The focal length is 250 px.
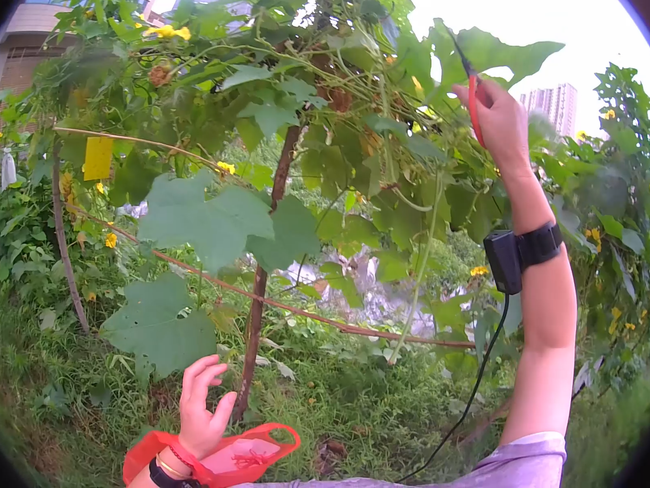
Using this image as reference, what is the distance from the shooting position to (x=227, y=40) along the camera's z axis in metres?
0.400

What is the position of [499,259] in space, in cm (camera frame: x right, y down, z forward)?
(18.0, 1.7, 21.2)

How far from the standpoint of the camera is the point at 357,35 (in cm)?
36.0

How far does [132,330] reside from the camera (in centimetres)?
26.3

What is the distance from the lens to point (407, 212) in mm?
698

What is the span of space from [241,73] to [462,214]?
0.603 metres

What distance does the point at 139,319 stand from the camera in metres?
0.280

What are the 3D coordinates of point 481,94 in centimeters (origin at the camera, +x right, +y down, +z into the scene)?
(18.4, -17.1, 21.0)

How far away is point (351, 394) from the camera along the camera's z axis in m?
1.448

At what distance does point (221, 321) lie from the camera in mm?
894

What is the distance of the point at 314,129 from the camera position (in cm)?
67.9

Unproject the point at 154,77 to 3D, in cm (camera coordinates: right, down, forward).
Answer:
(-23.0, -22.5, 22.2)

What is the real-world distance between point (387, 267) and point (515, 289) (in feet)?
1.898

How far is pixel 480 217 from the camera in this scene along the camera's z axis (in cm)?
59.3
